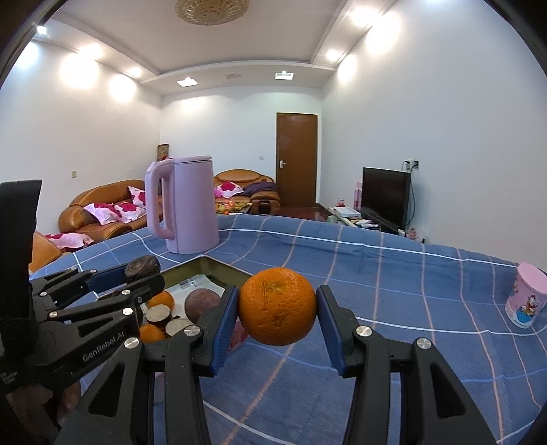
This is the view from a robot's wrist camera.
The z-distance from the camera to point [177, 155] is 396 centimeters.
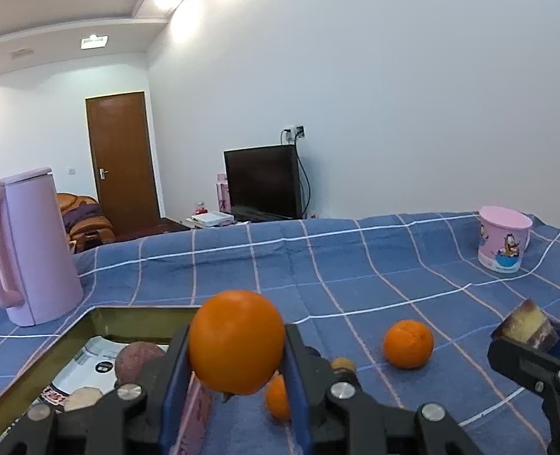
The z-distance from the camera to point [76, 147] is 340 centimeters.
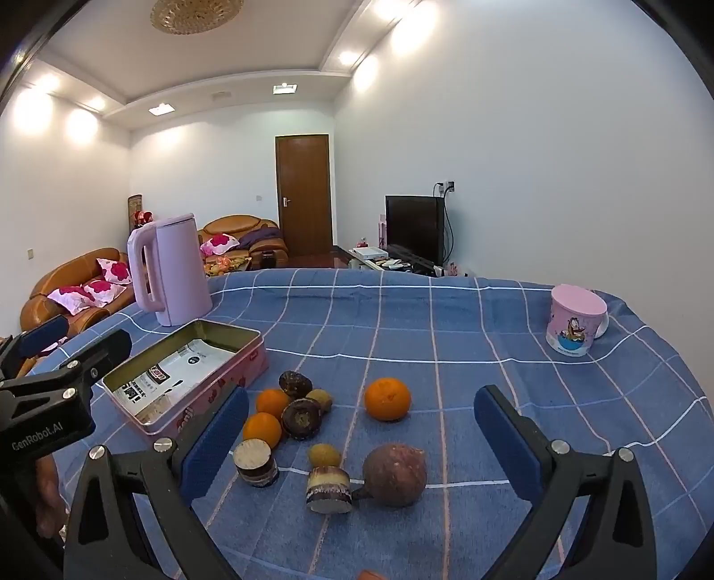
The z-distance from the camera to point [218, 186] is 358 centimeters.
